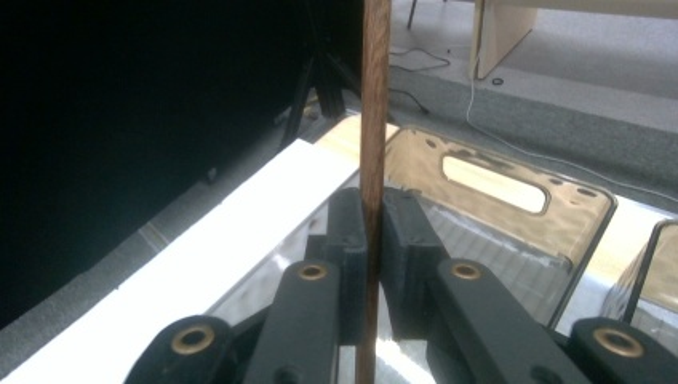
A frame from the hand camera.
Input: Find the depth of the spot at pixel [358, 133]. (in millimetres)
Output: 439
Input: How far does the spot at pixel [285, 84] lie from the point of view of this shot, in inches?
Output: 58.1
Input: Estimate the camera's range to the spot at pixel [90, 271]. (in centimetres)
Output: 125.7
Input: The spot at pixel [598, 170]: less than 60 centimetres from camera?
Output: No
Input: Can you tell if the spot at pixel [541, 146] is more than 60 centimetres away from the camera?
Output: Yes
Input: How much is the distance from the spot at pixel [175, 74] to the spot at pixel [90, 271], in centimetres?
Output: 78.2
